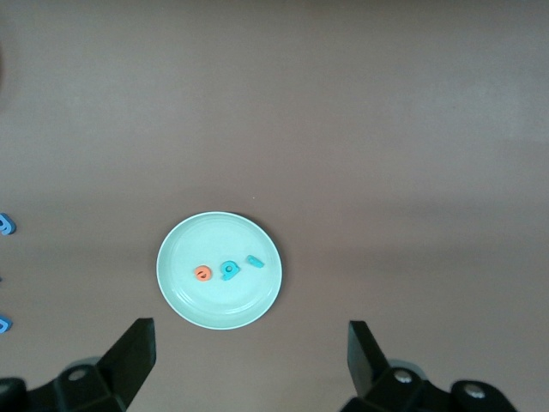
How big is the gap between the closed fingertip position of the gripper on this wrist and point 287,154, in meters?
0.377

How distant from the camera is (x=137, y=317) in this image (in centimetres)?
57.2

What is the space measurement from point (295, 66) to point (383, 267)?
1.128 feet

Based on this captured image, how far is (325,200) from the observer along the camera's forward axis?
524 mm

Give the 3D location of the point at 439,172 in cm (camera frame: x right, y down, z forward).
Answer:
(25.2, -5.5, 51.1)

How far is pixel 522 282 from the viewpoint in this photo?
541mm

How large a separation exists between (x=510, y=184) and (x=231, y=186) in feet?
1.432

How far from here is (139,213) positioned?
535mm

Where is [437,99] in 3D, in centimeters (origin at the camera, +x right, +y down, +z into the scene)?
(23.9, -16.1, 49.1)

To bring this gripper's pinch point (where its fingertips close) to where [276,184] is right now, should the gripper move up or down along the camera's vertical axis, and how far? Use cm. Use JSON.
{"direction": "up", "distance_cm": 9.6}

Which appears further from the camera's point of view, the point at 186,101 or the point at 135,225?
the point at 135,225

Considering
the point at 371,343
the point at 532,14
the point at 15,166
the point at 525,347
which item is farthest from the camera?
the point at 525,347

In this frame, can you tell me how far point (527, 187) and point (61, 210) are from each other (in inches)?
29.27

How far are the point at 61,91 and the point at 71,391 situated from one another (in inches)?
21.14

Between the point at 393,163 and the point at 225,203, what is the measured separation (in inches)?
10.60

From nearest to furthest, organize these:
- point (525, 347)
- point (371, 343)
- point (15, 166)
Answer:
point (371, 343) → point (15, 166) → point (525, 347)

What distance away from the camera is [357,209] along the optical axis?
52.6cm

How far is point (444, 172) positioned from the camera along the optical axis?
511 mm

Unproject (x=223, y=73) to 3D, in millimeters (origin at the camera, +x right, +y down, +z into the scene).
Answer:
(-79, -199, 491)

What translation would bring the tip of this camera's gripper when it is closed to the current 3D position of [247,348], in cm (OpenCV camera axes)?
(-4.0, 18.6, 41.4)

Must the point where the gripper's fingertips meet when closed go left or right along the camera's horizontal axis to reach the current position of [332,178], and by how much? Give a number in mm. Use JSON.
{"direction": "right", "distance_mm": 98}

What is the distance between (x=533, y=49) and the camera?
1.560 ft

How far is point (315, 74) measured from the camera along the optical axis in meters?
0.489

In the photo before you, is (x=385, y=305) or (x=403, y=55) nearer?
(x=403, y=55)

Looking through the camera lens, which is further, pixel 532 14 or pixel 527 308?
pixel 527 308

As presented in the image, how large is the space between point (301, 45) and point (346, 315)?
433mm

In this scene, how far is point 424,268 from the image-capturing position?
0.541 meters
